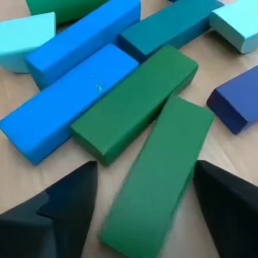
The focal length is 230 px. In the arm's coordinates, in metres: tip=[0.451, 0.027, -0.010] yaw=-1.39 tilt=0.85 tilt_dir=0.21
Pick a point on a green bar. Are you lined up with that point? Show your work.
Green bar: at (160, 172)
Where the gripper would land if lowered vertically: (148, 170)
Error right in the image ≈ 0.004 m
Error up in the image ≈ -0.006 m
Image right, in the arm's axes = (cos(yaw), sin(yaw)) = (cos(-1.39), sin(-1.39)) = (0.180, -0.984)
Image up, in the arm's axes = (-sin(yaw), cos(yaw)) = (0.984, 0.180)
Move = error right × image right + error up × image up = 0.004 × (0.180, -0.984) + (-0.006) × (0.984, 0.180) = (-0.005, -0.005) m
Goal = tip + move = (0.451, 0.027) + (-0.005, -0.005) = (0.446, 0.022) m
Length of the move = √((-0.005)² + (-0.005)²) = 0.007 m
Lined up (within 0.02 m)? 0.007 < 0.02, so yes
